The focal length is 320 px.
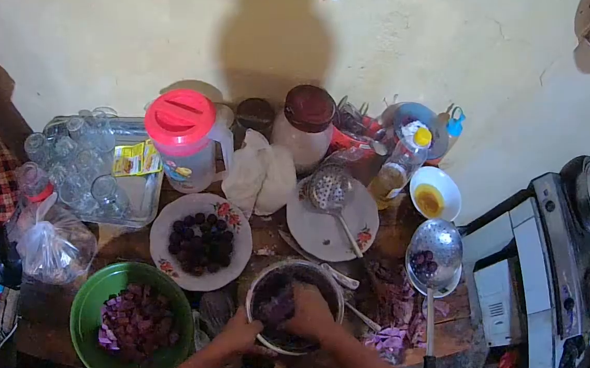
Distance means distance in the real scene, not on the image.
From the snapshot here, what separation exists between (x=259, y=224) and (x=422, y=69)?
1.678 feet

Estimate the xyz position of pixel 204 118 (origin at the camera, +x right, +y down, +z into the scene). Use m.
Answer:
(-0.156, -0.115, 0.535)

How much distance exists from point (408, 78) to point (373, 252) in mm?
407

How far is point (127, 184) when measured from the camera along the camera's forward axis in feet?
2.286

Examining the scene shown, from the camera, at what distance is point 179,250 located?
62.7cm

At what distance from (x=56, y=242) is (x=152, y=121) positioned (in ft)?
1.069

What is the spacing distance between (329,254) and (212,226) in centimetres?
26.1

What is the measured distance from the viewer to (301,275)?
580 millimetres

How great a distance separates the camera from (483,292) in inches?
60.73

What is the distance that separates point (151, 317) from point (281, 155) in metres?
0.426

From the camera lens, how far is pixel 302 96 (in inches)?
25.23

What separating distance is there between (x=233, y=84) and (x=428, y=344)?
688 mm

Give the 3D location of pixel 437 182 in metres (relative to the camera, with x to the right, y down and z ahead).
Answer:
(0.377, -0.001, 0.783)

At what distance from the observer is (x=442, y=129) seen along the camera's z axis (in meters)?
0.777

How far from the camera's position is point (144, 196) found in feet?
2.267

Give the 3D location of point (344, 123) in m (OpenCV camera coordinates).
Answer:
(0.116, -0.140, 0.730)

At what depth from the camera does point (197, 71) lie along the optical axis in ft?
2.046

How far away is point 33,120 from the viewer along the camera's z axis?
69.9 centimetres
